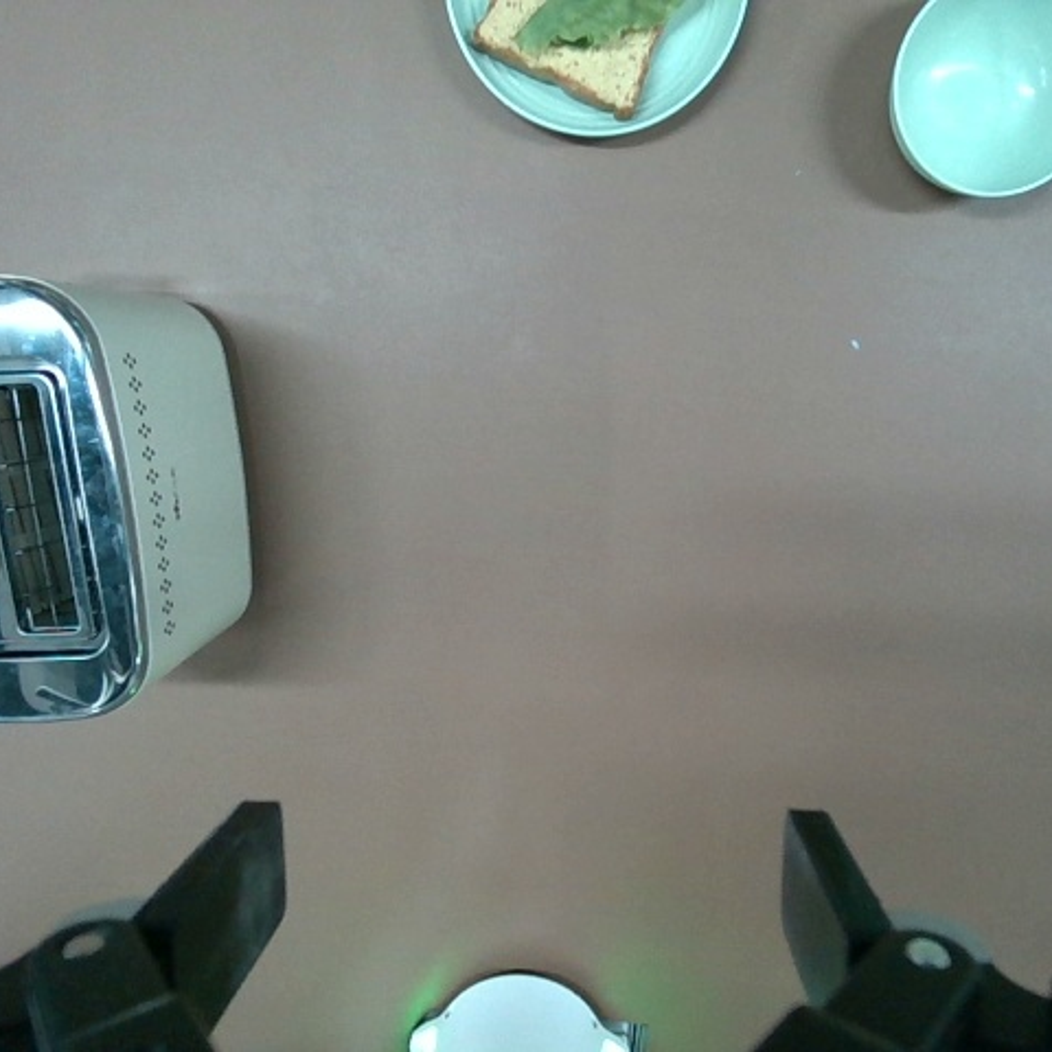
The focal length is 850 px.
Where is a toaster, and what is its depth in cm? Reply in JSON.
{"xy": [82, 399], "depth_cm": 44.7}
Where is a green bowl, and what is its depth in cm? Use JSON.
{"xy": [1002, 82], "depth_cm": 55.9}
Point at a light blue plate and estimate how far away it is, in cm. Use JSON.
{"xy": [700, 33], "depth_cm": 55.9}
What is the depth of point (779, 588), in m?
0.644
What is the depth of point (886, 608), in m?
0.646
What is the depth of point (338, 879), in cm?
69.9
